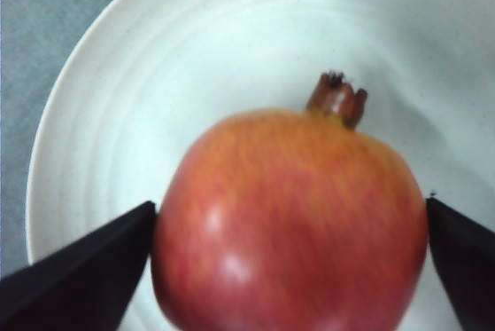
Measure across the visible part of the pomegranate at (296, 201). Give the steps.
Real size ≈ 6.8 cm
Edge pixels: (163, 201), (423, 201)
Apparent size = 423 − 163 = 260 px
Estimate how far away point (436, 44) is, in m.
0.152
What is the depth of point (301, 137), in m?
0.099
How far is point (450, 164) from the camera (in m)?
0.148
